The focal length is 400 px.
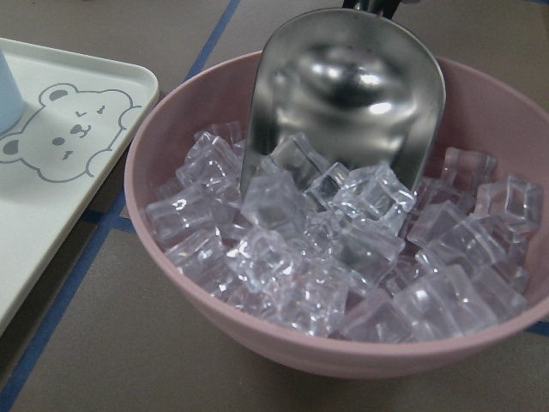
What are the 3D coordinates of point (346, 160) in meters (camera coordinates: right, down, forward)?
(0.037, -0.024, 0.205)

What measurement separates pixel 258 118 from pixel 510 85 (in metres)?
0.28

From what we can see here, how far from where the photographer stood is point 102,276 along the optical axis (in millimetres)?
250

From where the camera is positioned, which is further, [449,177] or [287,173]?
[449,177]

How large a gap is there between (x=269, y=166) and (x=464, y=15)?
360 millimetres

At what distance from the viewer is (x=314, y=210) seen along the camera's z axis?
0.19m

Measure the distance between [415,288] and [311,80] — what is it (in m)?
0.11

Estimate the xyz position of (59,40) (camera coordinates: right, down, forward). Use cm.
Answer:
(-20.9, -16.2, 38.5)

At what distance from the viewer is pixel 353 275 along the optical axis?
173 millimetres

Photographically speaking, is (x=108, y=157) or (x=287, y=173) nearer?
(x=287, y=173)

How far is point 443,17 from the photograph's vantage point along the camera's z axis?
422mm

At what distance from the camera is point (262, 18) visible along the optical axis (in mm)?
413

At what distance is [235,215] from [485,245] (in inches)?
4.68

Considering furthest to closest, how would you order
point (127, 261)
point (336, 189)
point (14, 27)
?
point (14, 27) > point (127, 261) > point (336, 189)

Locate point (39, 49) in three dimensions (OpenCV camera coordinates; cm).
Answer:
(-21.5, -14.5, 36.2)

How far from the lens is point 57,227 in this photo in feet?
0.88

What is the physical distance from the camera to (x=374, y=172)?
19.8 centimetres

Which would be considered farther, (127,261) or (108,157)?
(108,157)

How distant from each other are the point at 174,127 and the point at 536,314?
183mm

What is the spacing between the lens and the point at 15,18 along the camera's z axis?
15.96 inches

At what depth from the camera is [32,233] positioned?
26.4 centimetres

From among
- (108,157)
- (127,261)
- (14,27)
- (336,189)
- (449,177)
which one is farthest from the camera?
(14,27)

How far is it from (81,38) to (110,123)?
0.13 m
